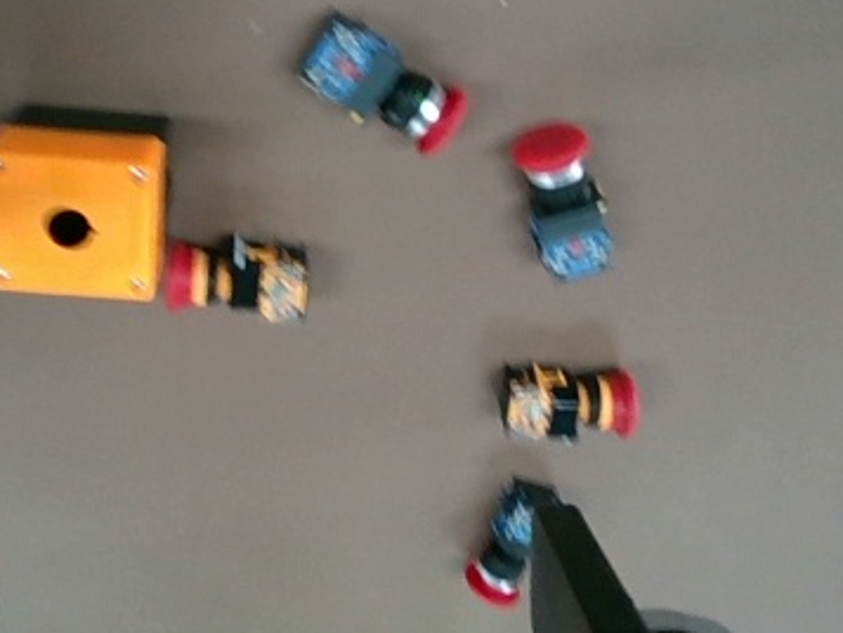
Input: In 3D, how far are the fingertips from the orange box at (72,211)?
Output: About 28.8 cm
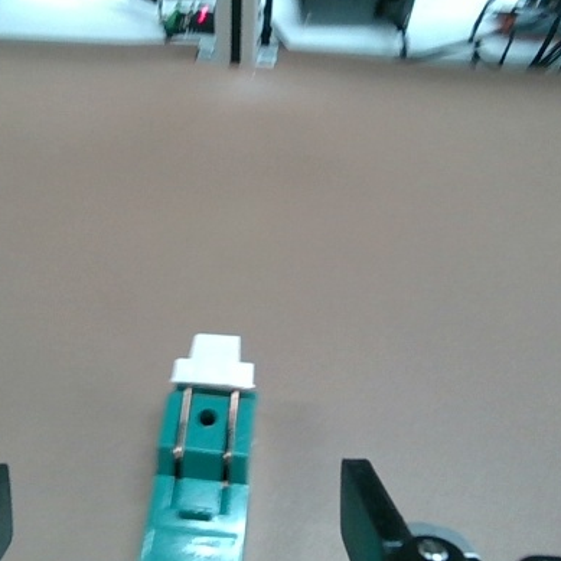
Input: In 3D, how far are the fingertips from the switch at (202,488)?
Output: About 8.4 cm
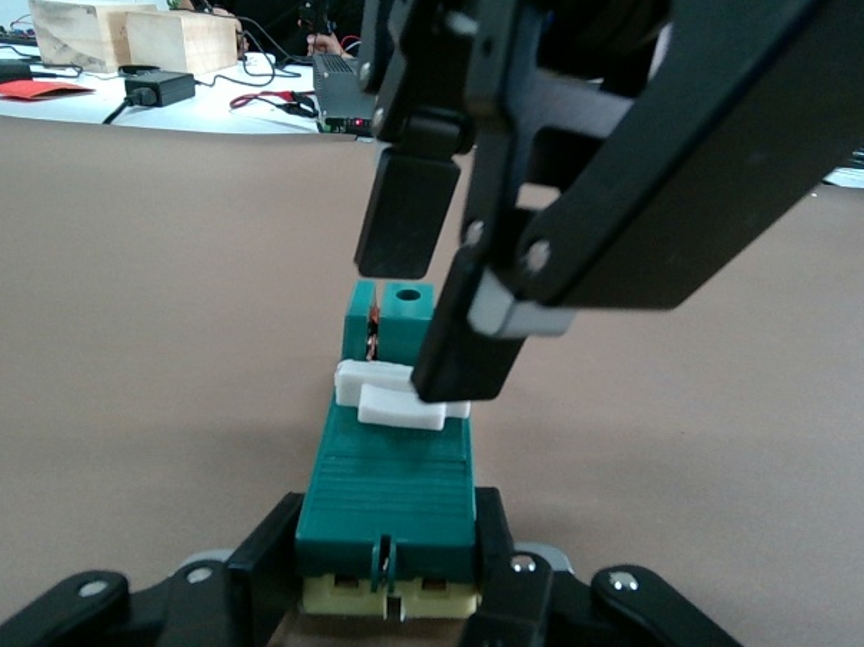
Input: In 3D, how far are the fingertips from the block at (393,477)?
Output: About 3.3 cm
